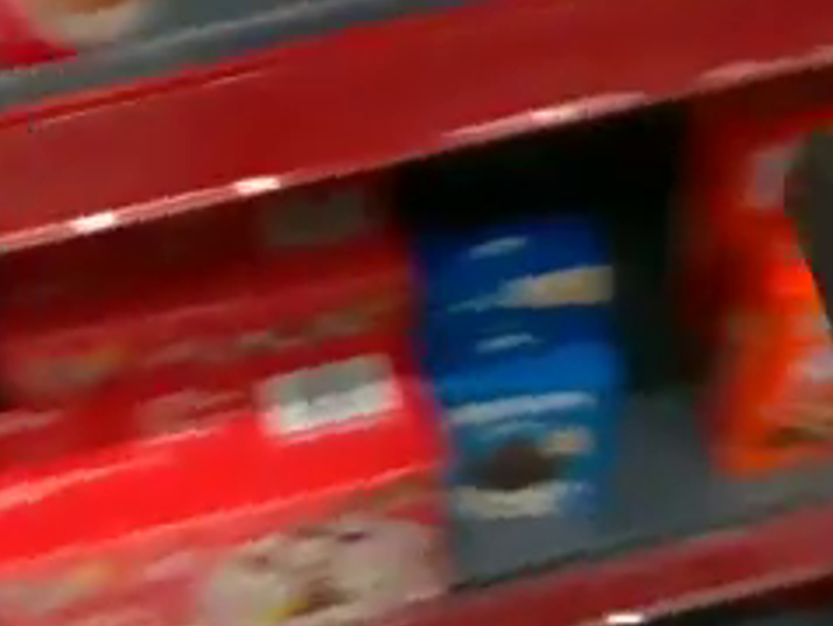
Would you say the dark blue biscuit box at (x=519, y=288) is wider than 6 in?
nope

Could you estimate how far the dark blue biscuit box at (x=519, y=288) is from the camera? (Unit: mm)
roughly 601 mm

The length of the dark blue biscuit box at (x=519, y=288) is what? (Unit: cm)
roughly 9.7 cm

